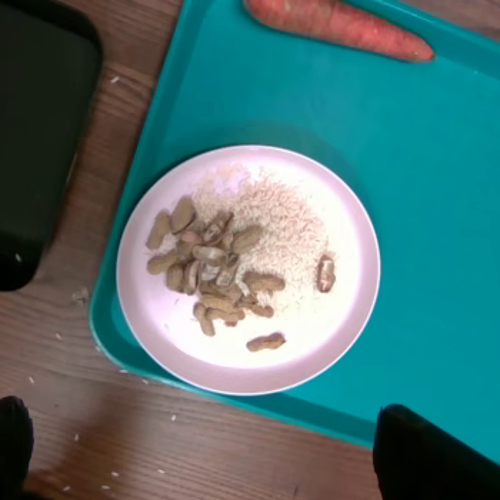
The carrot or the white plate: which one is farther away from the camera?
Answer:
the white plate
Would a ruler show the white plate as wider than 8 centimetres? (yes/no)
Answer:
yes
